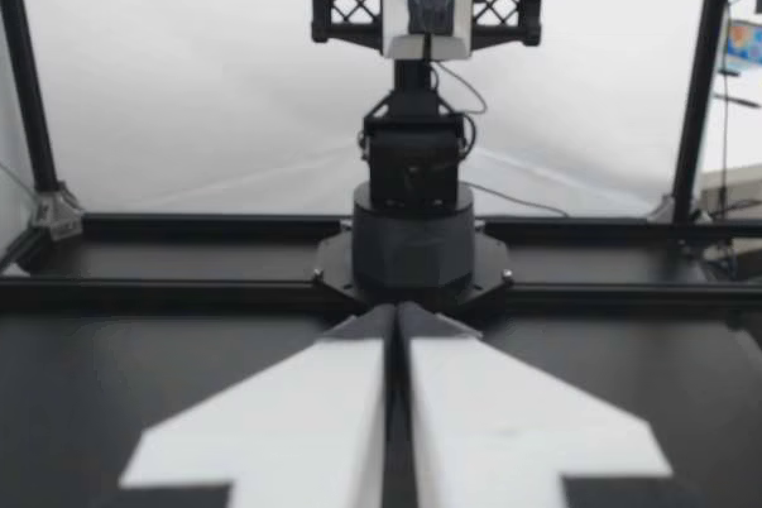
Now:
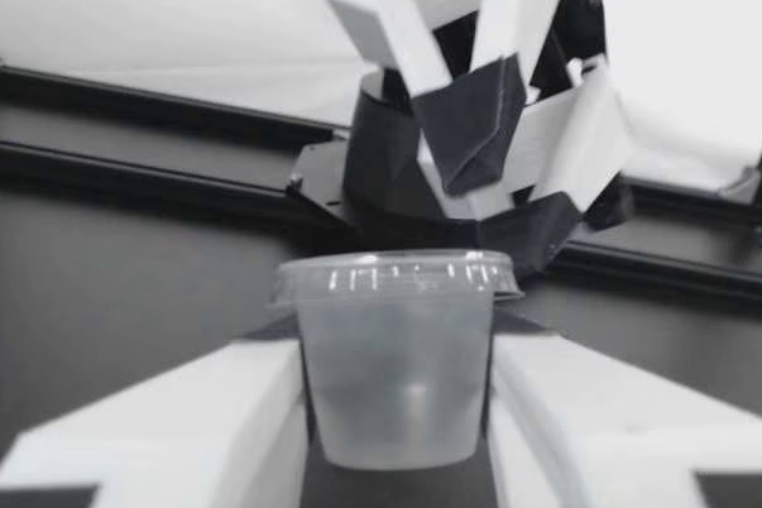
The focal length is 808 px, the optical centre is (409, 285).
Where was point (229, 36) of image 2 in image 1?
[246, 152]
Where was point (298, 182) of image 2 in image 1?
[320, 274]
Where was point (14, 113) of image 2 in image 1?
[102, 250]
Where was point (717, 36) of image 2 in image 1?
[629, 90]
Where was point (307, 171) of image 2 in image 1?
[325, 263]
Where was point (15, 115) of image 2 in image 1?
[104, 252]
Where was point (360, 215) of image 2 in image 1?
[368, 293]
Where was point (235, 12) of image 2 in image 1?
[249, 133]
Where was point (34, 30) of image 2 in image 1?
[99, 177]
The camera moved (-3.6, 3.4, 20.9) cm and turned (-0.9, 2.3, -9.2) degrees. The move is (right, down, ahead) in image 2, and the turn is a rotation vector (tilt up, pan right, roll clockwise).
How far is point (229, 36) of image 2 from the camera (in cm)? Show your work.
Match in image 1: (246, 152)
Lens distortion: small
Corrected for the turn = (246, 152) rotated by (0.9, -2.3, 9.2) degrees = (236, 111)
Shift in y = 111 - 36 = 75 px
Pixels from centre = 111 - 285 = -174 px
Depth = (focal length × move down - pixels from centre × move ahead) / shift = (808 × 3.4 - (-174) × 20.9) / 75 = (2747.2 - (-3636.6)) / 75 = 6383.8 / 75 = 85.1 cm
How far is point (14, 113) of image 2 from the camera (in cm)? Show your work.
Match in image 1: (102, 250)
Lens distortion: small
Corrected for the turn = (102, 250) rotated by (0.9, -2.3, 9.2) degrees = (75, 185)
Shift in y = 185 - 113 = 72 px
Pixels from centre = 185 - 285 = -100 px
Depth = (focal length × move down - pixels from centre × move ahead) / shift = (808 × 3.4 - (-100) × 20.9) / 72 = (2747.2 - (-2090)) / 72 = 4837.2 / 72 = 67.2 cm
